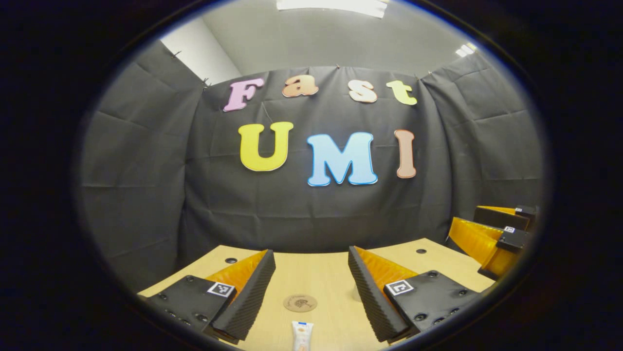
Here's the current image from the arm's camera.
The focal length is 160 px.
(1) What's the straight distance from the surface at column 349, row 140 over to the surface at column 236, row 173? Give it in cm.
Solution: A string stretched from the surface at column 349, row 140 to the surface at column 236, row 173 would measure 75.5 centimetres.
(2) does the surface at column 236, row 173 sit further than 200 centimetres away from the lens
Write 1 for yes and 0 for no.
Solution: 0
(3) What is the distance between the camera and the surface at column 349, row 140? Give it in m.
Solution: The surface at column 349, row 140 is at a depth of 0.922 metres.
